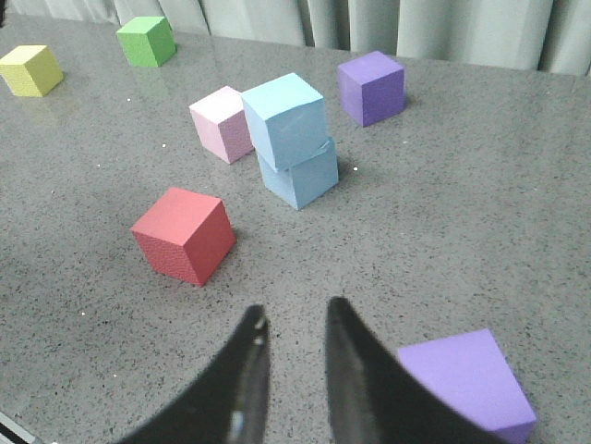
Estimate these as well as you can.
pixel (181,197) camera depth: 434 mm
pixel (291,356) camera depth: 367 mm
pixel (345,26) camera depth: 746 mm
